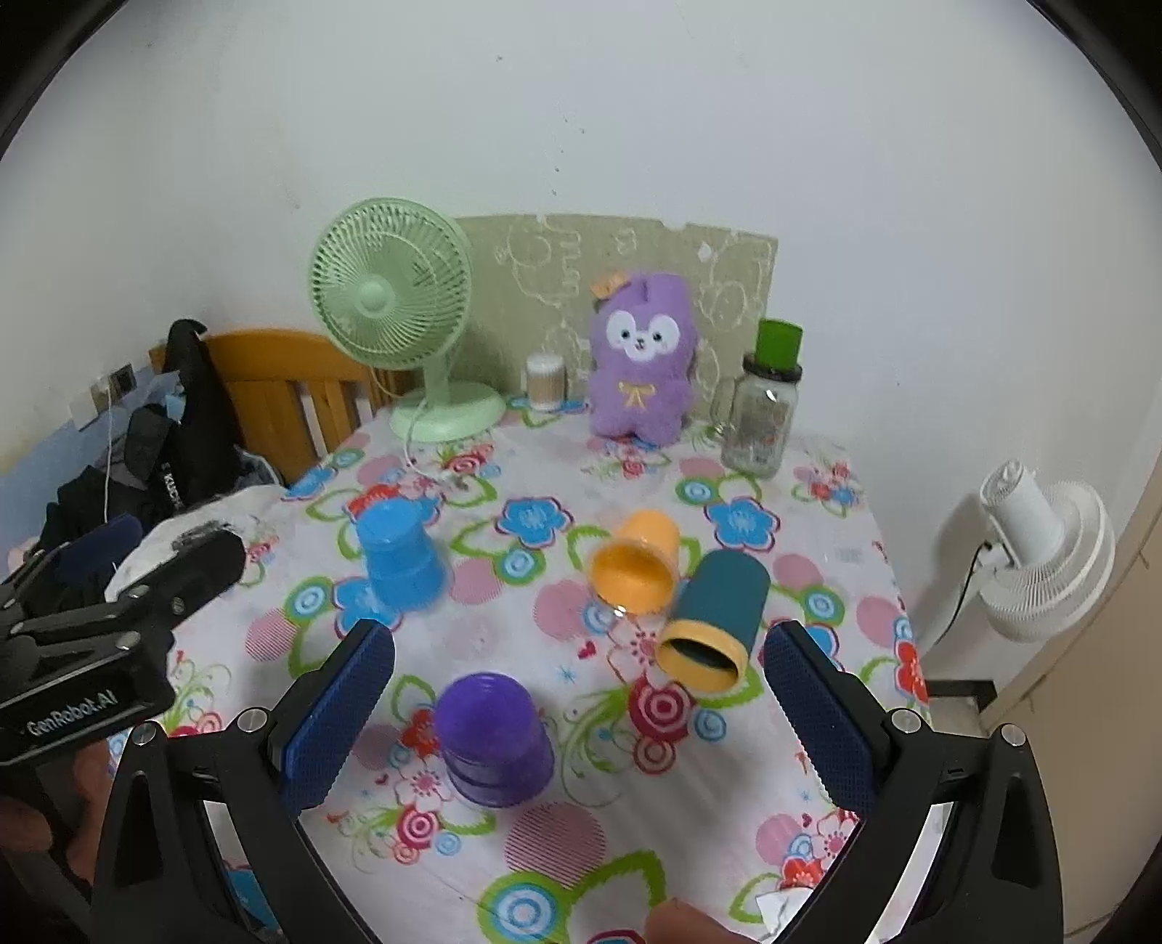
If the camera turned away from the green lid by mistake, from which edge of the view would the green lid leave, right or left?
right
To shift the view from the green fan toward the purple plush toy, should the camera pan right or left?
right
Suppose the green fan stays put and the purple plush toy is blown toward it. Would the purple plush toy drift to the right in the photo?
no
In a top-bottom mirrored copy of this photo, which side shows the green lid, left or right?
right
